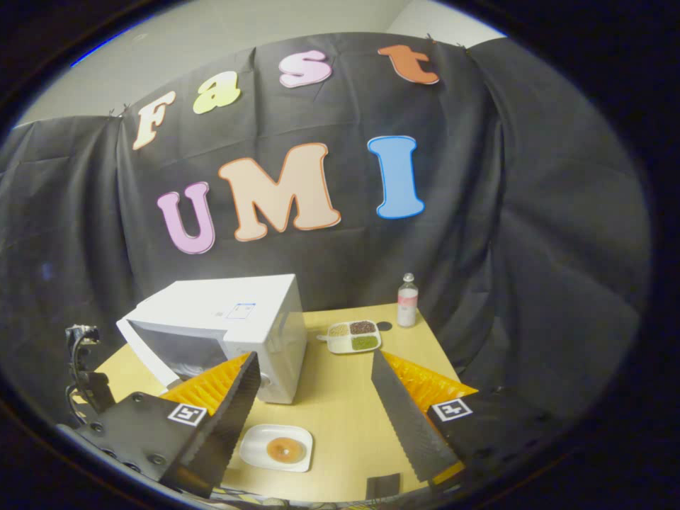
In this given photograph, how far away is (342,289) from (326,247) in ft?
0.580

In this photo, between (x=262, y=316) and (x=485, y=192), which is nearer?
(x=262, y=316)

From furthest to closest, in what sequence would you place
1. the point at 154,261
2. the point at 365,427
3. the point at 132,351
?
the point at 154,261 → the point at 132,351 → the point at 365,427

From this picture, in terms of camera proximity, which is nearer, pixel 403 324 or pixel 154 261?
pixel 403 324

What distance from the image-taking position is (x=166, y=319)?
35.1 centimetres

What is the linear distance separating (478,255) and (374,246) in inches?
15.83

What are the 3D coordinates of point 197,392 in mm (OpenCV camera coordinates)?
(-67, 77, 74)

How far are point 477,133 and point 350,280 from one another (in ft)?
2.524

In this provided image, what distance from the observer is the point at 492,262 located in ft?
2.362

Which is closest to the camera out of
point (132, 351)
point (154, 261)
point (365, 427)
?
point (365, 427)

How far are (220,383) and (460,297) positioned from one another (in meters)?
0.889

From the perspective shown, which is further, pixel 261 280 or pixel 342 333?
pixel 342 333

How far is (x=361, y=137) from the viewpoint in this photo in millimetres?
616

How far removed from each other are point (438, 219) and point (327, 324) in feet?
1.750

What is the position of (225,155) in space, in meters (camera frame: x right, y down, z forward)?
(-0.372, -0.387, 0.621)

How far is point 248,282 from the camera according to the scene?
0.526 meters

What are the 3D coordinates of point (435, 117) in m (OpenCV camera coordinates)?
(0.344, -0.528, 0.589)

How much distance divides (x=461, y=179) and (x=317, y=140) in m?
0.486

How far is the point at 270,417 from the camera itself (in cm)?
34.9

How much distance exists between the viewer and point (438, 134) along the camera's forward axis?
60.9 centimetres

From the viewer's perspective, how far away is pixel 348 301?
78.8 cm

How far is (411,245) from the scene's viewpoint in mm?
726

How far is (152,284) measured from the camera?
753mm
